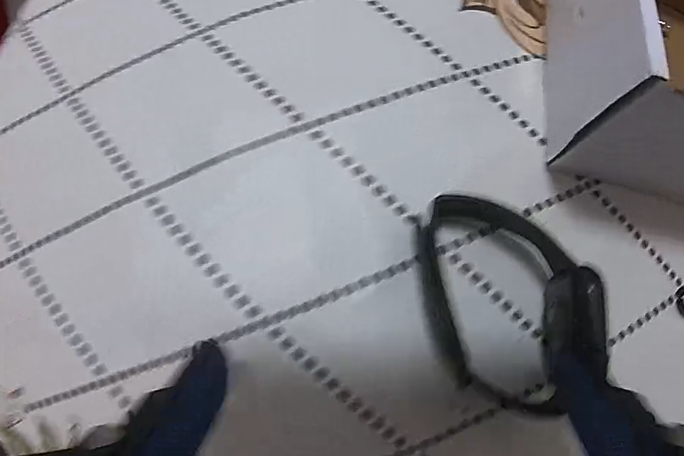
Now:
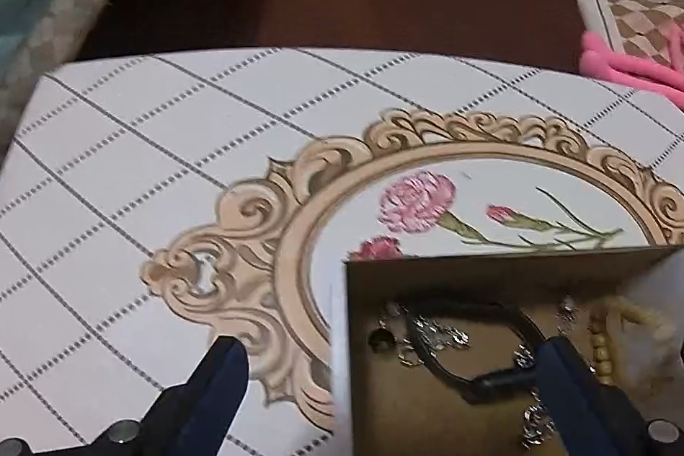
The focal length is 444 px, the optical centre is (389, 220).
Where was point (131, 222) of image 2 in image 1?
out of view
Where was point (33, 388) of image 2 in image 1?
out of view
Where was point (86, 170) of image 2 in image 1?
out of view
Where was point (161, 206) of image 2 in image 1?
out of view
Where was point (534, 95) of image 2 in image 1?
out of view
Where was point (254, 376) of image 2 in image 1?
out of view
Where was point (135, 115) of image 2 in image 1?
out of view
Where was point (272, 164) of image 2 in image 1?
out of view
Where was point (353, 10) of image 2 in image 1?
out of view
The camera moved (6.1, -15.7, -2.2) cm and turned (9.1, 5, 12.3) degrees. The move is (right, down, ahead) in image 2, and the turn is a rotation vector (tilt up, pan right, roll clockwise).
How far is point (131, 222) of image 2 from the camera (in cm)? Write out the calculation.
In image 1: out of view, so can't triangulate
Estimated depth ≈ 23.2 cm
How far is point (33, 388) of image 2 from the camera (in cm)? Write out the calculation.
In image 1: out of view, so can't triangulate
Estimated depth ≈ 18.2 cm
